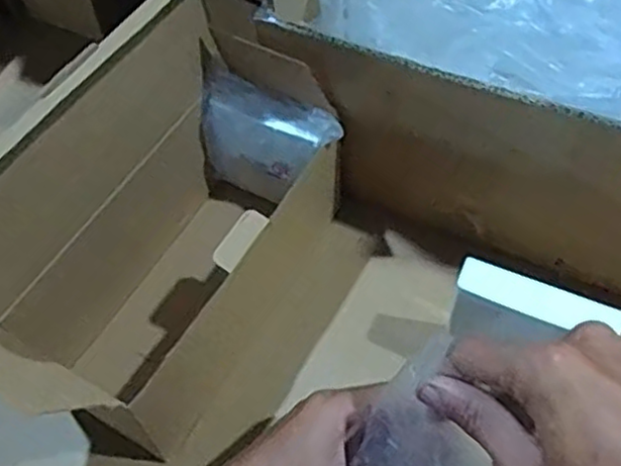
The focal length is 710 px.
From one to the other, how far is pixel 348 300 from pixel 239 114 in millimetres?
144

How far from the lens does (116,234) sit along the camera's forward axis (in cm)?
43.5

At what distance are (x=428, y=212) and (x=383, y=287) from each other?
0.060 metres

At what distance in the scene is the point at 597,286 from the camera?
0.472 metres

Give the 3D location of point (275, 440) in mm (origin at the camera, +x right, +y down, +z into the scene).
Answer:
(-18, 104, 363)

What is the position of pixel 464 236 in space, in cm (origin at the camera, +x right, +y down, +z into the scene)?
(10.6, 0.2, 48.7)

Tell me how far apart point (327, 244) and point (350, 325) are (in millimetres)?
61

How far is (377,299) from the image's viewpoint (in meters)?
0.480

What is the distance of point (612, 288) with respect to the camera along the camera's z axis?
1.532ft

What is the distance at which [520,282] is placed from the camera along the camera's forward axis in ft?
1.277

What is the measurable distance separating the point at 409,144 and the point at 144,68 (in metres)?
0.166

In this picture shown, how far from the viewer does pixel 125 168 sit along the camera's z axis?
16.48 inches

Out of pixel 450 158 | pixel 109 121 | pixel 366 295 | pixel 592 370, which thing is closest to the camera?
pixel 592 370

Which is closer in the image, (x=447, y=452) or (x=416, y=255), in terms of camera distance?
(x=447, y=452)

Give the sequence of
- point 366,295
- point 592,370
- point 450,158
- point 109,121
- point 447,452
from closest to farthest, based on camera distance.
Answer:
1. point 592,370
2. point 447,452
3. point 109,121
4. point 450,158
5. point 366,295

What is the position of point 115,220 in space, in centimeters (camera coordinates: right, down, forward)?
(-11.9, -0.8, 43.0)

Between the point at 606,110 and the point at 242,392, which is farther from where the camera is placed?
the point at 242,392

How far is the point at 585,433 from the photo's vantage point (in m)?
0.257

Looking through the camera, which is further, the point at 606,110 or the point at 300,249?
the point at 300,249

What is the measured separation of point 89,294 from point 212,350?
84 millimetres

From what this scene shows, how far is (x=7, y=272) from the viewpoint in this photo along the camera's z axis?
1.207 ft

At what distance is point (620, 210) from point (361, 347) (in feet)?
0.589

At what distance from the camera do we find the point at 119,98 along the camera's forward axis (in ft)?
1.282
